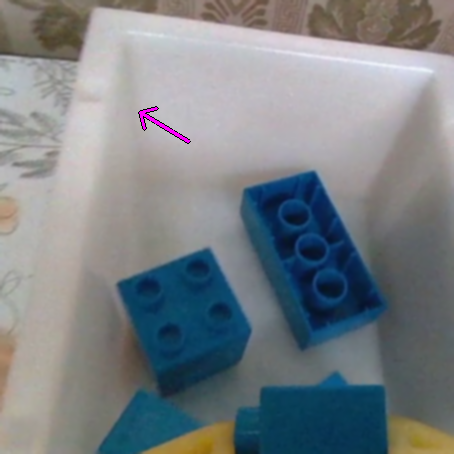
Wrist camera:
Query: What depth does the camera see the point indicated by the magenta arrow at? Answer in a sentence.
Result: The camera is 17.6cm from the point indicated by the magenta arrow.
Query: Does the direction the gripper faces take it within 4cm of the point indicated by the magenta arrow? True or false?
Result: false
